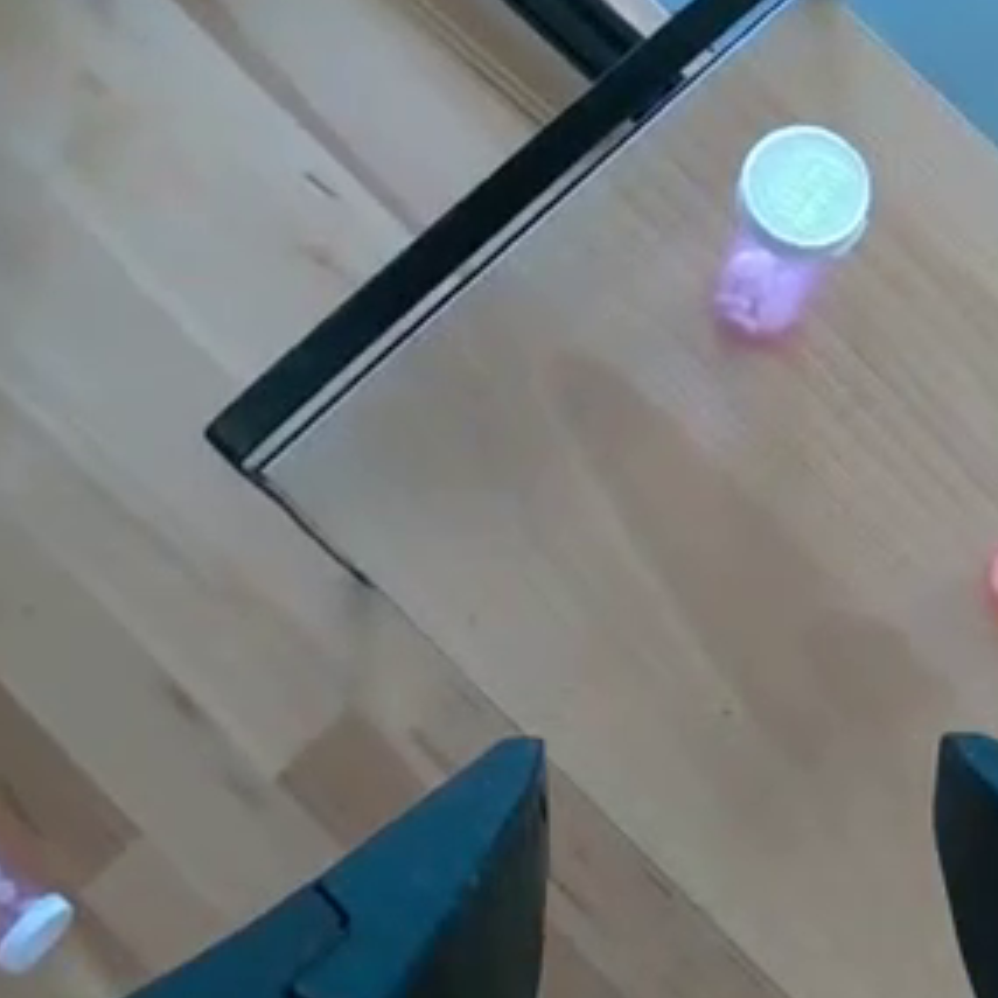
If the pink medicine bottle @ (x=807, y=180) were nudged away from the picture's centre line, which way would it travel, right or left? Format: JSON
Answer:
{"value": "right"}
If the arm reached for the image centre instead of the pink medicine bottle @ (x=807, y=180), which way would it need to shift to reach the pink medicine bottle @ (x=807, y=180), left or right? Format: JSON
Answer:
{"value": "right"}
